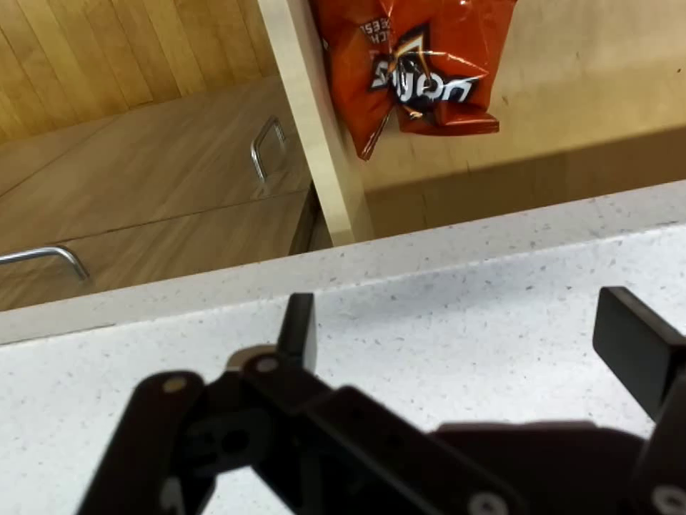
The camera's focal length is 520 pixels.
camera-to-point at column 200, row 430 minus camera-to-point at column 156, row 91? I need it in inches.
-37
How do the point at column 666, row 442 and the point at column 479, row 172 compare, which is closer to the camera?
point at column 666, row 442
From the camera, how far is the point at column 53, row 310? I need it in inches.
10
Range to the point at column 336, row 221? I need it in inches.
11
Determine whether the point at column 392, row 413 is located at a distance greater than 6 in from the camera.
No
